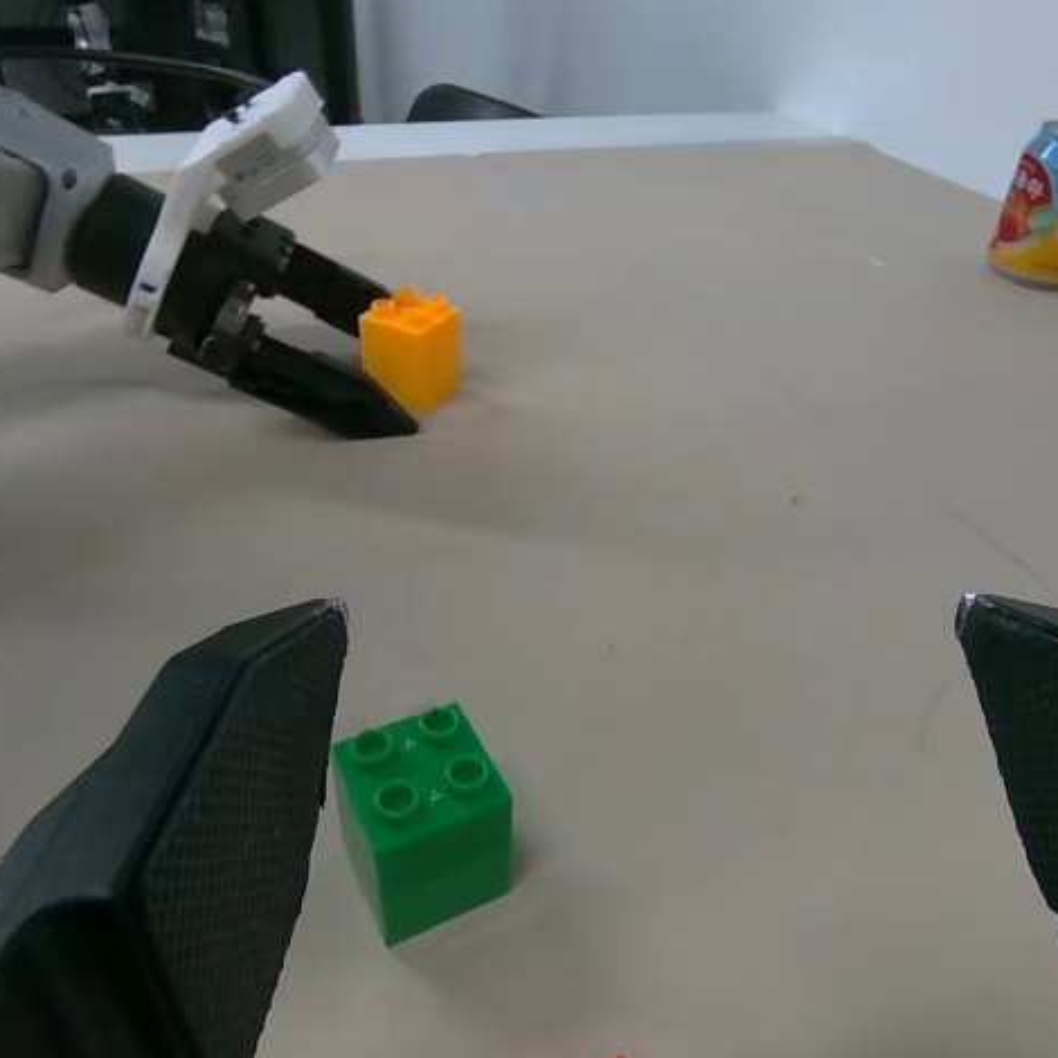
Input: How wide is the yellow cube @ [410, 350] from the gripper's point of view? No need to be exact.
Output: 4 centimetres
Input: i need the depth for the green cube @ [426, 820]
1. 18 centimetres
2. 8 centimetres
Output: 1
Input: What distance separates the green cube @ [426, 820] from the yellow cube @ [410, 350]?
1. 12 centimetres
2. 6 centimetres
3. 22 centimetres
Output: 3
